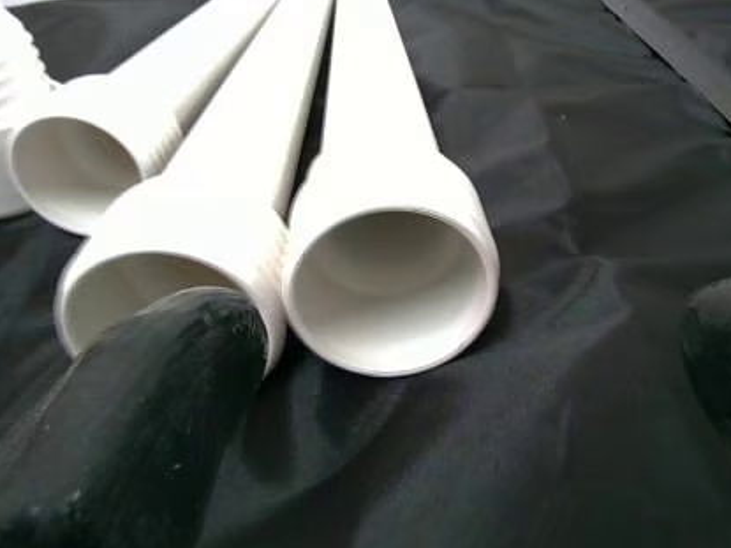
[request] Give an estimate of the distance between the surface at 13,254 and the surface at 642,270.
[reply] 21.8 cm
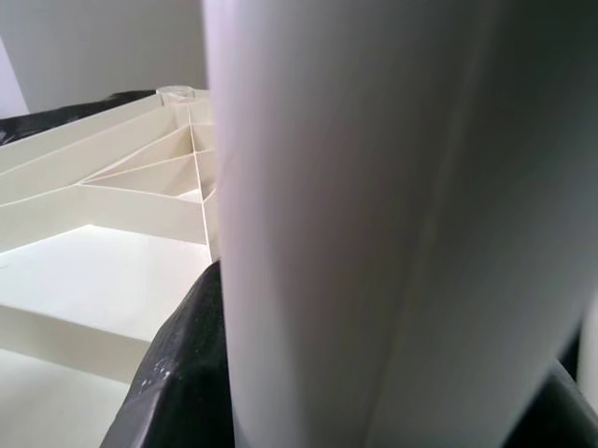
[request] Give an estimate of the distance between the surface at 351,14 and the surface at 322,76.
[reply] 0.7 cm
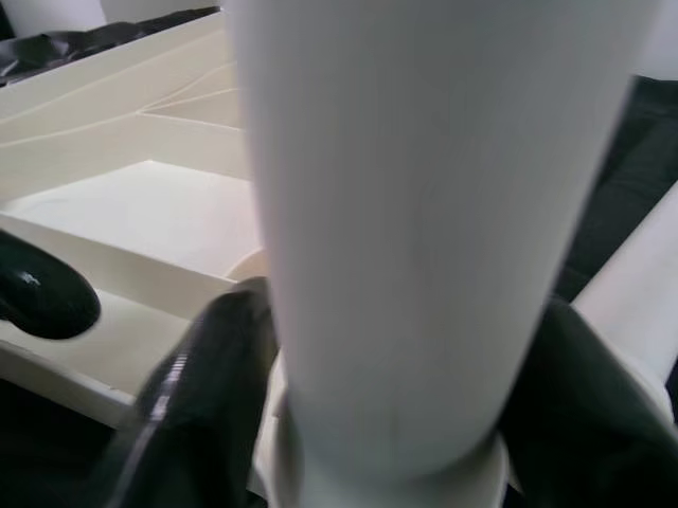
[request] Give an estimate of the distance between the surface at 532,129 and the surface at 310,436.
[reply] 5.6 cm
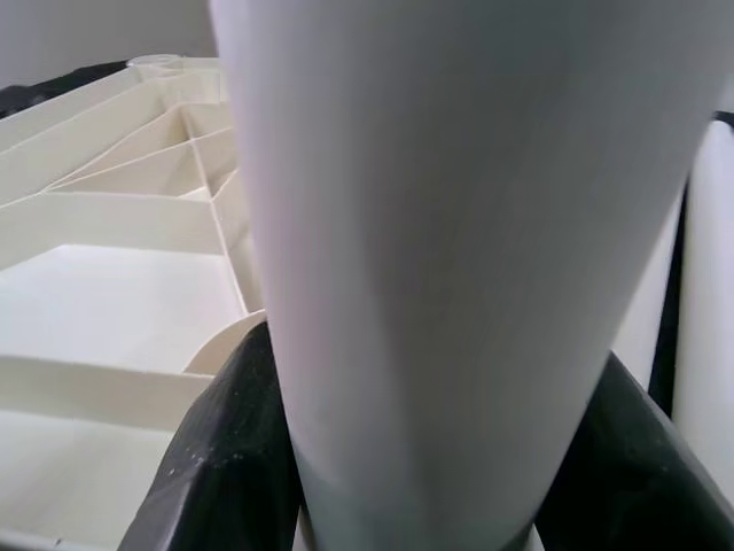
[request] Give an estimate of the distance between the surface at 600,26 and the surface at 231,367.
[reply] 5.8 cm
